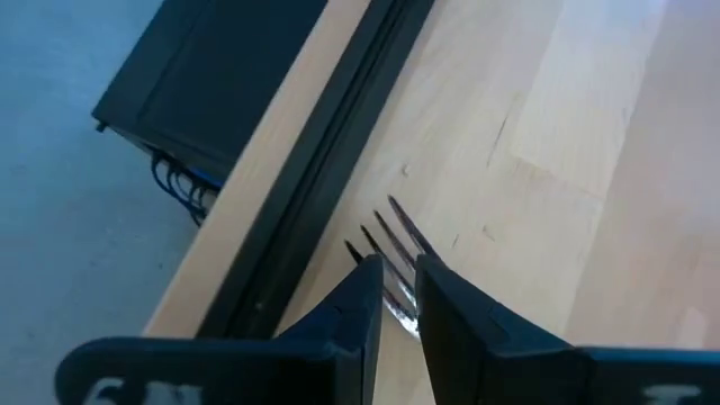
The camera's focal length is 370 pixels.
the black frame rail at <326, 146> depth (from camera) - 0.12m
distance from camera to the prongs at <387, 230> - 0.13m
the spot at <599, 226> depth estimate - 0.15m
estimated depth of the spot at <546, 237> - 0.14m
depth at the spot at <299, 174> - 0.11m
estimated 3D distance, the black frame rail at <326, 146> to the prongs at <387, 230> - 0.04m
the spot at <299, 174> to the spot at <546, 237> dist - 0.10m
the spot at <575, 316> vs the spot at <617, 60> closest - the spot at <575, 316>
